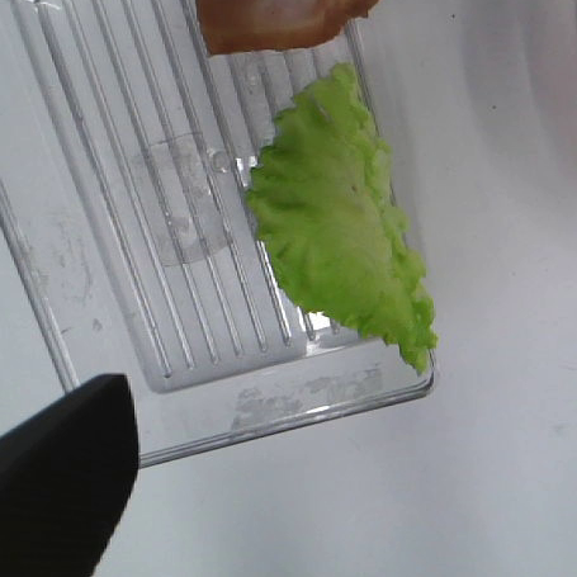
**Question:** Along the gripper's forward direction, how far do the fingertips have left to the lettuce leaf (centimeters)? Roughly is fine. Spell it out.
**Answer:** Fourteen centimetres.

**Question:** Is the gripper pointing at the lettuce leaf tightly enough, meaning within 3 centimetres? Yes or no?
**Answer:** Yes.

